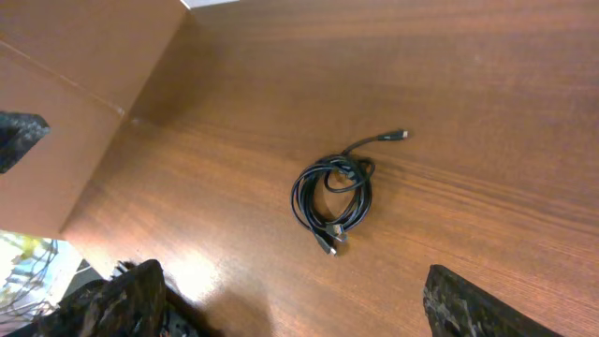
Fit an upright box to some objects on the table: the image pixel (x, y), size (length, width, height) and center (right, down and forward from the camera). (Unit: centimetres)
- black USB cable: [359, 170]; [21.0, 12.5, 2.4]; [7.7, 1.1, 46.8] cm

